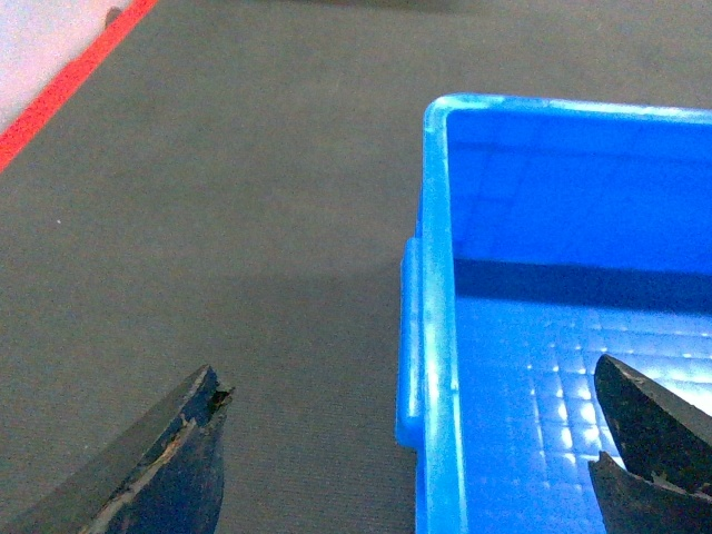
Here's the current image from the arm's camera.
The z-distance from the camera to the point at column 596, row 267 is 42.2 cm.
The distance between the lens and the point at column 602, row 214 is 36.5 cm.
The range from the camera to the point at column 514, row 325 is 38.8 cm.
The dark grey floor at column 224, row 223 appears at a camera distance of 47.3 cm.
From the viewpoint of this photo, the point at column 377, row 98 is 65.1 cm away.
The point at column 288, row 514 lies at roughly 29.8 cm from the camera.
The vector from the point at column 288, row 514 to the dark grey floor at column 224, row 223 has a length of 29.5 cm.
